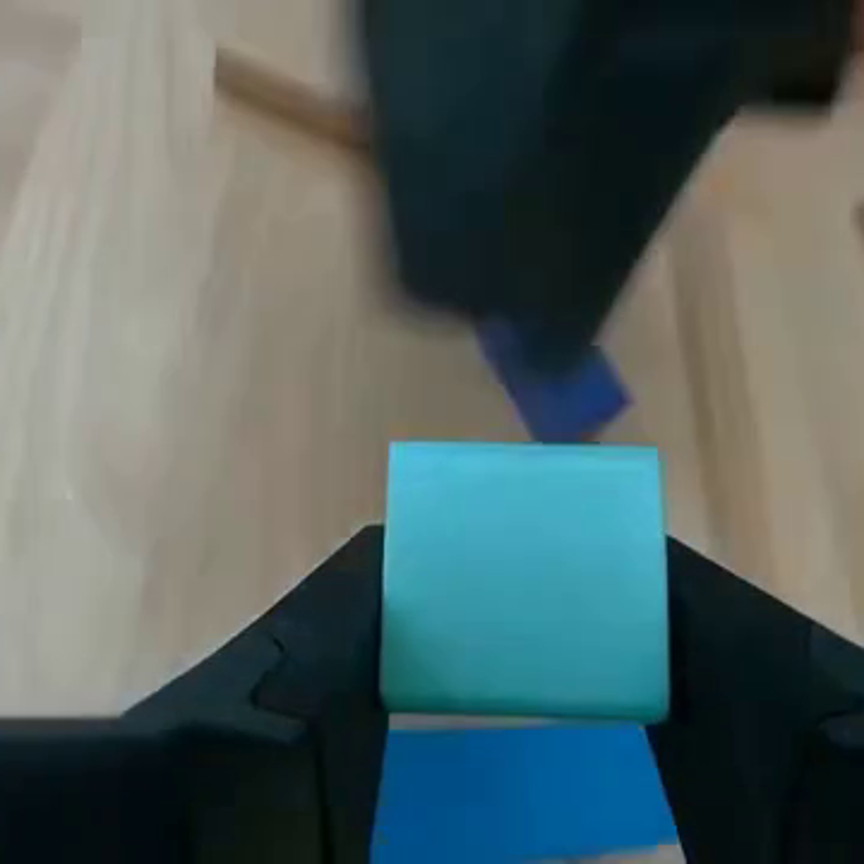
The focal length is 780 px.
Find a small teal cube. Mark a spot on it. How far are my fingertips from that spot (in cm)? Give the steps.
Where the fingertips would meet: pixel (505, 576), depth ≈ 11.0 cm
Small teal cube: pixel (526, 526), depth ≈ 8.6 cm
Forward = object depth - fingertip depth = 8.6 - 11.0 = -2.4 cm
Right of the fingertips ≈ 0.0 cm
Down from the fingertips ≈ -1.0 cm
Distance = √(forward² + right² + down²) = √((-2.4)² + 0.0² + (-1.0)²) = 2.6 cm
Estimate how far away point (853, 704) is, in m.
0.061
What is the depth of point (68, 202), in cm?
19.1
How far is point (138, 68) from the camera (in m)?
0.217
